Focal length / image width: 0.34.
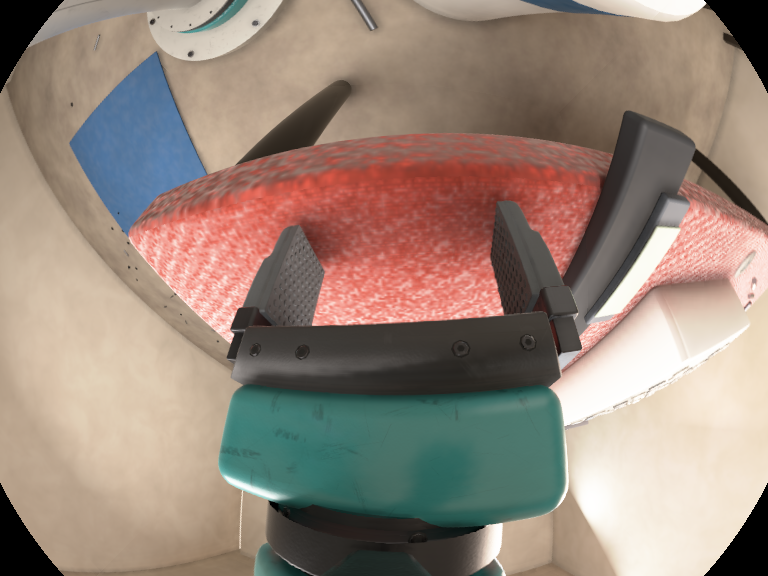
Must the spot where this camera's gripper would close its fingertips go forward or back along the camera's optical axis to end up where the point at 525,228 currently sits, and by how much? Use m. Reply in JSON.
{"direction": "back", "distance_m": 0.039}

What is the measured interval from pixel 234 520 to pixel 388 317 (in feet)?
13.60

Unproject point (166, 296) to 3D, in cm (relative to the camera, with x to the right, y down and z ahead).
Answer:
(-173.5, 6.8, 156.1)

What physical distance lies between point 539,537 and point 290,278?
384.1 cm

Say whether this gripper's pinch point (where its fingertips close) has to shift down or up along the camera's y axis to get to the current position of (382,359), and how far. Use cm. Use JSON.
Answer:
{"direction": "down", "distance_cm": 4.3}

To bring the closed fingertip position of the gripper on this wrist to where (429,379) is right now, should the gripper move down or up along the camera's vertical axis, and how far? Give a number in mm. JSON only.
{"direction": "down", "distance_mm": 46}

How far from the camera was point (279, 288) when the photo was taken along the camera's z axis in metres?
0.10

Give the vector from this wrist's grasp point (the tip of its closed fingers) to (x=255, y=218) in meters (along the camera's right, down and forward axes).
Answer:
(-0.080, -0.014, 0.001)

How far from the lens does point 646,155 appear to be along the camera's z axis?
0.210ft

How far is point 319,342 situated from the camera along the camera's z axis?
0.07 m

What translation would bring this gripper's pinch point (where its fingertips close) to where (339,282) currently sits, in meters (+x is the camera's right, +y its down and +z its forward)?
(-0.038, 0.021, 0.046)

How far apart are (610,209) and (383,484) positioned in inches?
6.12

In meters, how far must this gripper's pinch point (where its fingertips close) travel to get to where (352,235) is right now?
0.03

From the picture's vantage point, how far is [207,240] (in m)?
0.14

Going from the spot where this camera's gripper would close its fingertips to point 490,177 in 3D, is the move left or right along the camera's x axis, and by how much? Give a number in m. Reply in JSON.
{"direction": "right", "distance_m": 0.043}

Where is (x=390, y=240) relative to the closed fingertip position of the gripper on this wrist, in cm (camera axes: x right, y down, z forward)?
(-0.4, -0.2, 1.5)

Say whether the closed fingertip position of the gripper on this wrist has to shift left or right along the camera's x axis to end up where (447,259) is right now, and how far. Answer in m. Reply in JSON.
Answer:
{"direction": "right", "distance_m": 0.031}

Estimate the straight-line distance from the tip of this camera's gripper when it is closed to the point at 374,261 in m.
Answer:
0.03

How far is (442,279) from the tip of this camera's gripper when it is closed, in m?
0.06

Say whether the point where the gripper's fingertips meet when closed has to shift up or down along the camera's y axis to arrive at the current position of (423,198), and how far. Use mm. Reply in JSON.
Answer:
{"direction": "up", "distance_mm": 19}
